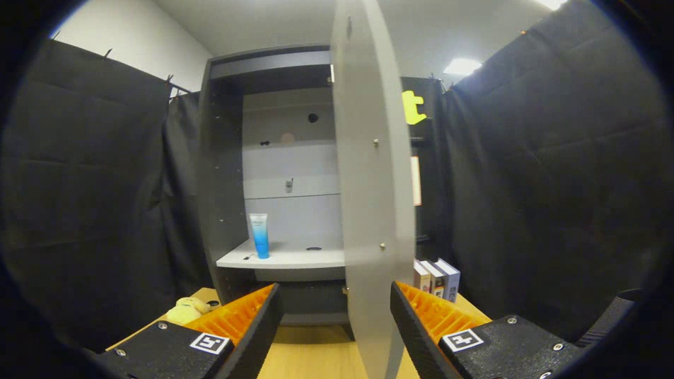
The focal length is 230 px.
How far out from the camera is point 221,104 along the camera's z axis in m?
0.621

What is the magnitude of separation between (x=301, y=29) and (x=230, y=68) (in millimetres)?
2146

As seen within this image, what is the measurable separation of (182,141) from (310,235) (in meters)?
1.029

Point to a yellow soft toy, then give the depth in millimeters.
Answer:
[189, 310], 541 millimeters

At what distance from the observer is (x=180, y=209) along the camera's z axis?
101.4cm

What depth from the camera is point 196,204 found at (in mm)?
1028

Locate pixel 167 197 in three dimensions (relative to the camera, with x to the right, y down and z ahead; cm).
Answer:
(-91.8, 5.1, 101.0)

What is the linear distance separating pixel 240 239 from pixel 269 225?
0.123 metres

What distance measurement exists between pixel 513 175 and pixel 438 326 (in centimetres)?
104.4

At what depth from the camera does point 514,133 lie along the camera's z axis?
2.583 ft

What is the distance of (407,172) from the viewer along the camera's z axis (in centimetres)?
15.6

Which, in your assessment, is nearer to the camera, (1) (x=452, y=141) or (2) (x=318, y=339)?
(2) (x=318, y=339)

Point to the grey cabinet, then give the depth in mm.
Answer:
(228, 159), 675 mm

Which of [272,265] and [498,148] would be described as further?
[498,148]

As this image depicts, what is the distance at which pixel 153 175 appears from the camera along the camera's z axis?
3.234ft

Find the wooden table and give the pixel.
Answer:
(312,378)

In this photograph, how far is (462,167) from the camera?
1195mm

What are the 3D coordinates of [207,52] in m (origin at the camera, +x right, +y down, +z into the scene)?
(-1.614, -1.945, 2.043)

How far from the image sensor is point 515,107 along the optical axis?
2.448 feet
